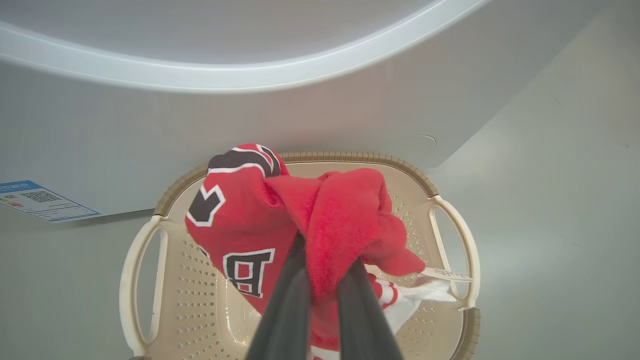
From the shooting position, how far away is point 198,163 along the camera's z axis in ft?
0.884

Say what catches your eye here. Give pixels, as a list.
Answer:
- blue label sticker (39, 199)
- basket (450, 215)
